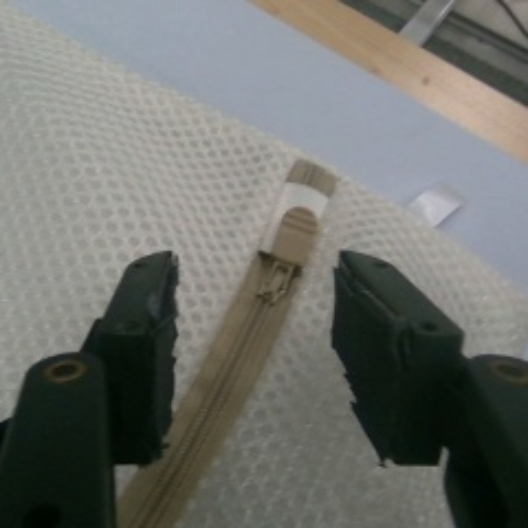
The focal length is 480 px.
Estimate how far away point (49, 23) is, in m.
0.161
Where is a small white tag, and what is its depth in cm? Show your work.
Pixel: (434, 203)
Opposite edges: (422, 191), (447, 216)
Apparent size = sqrt((447 - 422)**2 + (216 - 191)**2) = 35 px
True size ~ 1.1 cm
Distance from the camera = focal length * true size / apparent size = 480 * 1.1 / 35 = 15.1 cm
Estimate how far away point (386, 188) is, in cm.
15.2
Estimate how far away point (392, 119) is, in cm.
16.6
